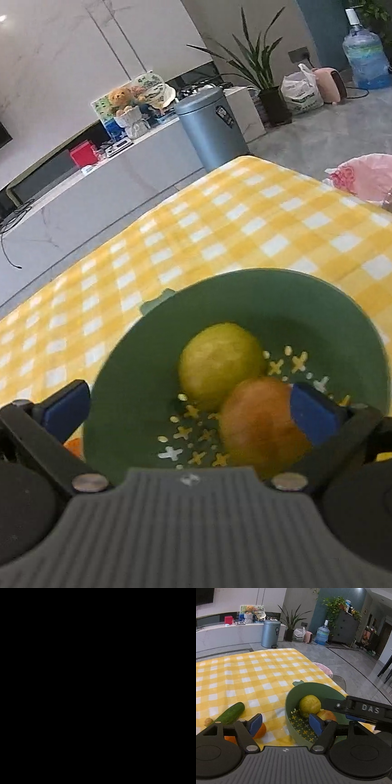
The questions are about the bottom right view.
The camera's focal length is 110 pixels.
So how far away from us is the cucumber near x=231, y=714 in this picture in centimeters?
Answer: 22.9 centimeters
distance from camera to the grey bin near x=271, y=633 in centimeters?
Answer: 143.1 centimeters
How far off is the brownish-orange fruit near x=326, y=715 from whoever took this picture in centimeters?
Answer: 27.9 centimeters
